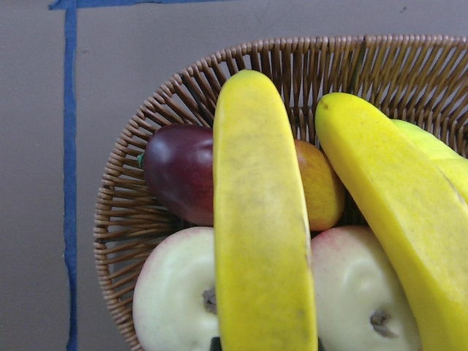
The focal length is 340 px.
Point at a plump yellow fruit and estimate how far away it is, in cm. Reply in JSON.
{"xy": [265, 303], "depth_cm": 10.8}
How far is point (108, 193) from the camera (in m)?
0.205
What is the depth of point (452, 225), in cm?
14.1
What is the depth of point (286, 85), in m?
0.218
